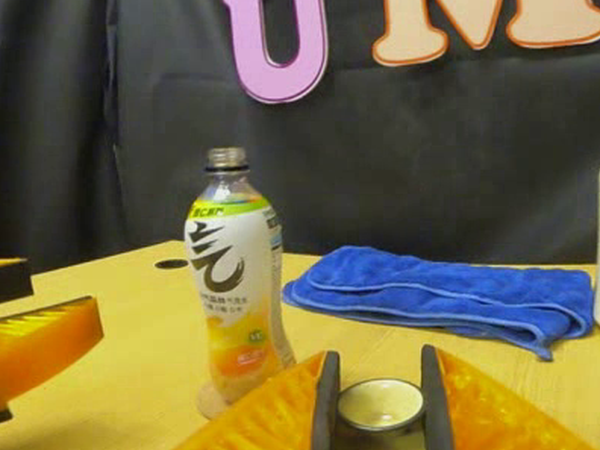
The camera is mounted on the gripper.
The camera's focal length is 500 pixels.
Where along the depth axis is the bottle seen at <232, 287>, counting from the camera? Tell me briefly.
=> I'd estimate 30.2 centimetres.
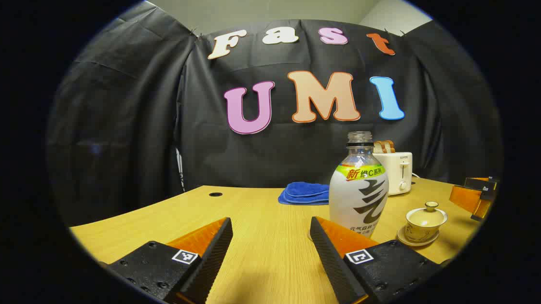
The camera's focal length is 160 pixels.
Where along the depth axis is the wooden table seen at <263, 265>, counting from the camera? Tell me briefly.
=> I'd estimate 16.0 centimetres.
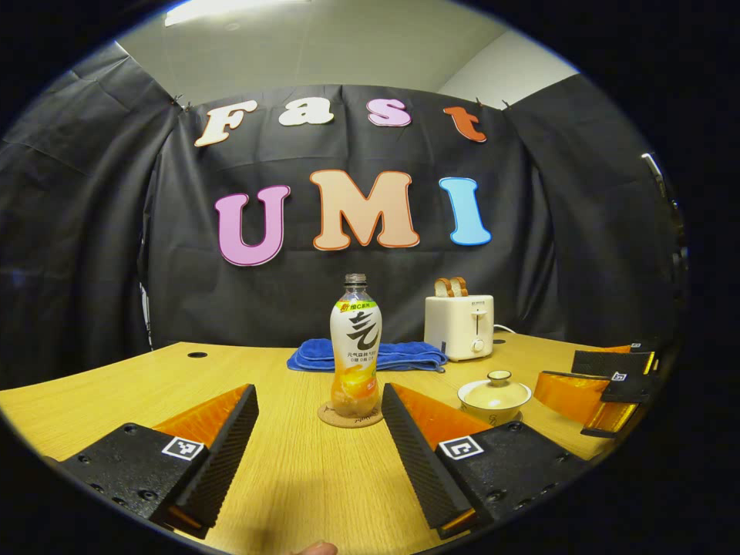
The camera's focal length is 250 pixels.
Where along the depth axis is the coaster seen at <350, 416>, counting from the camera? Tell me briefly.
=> I'd estimate 25.6 centimetres.
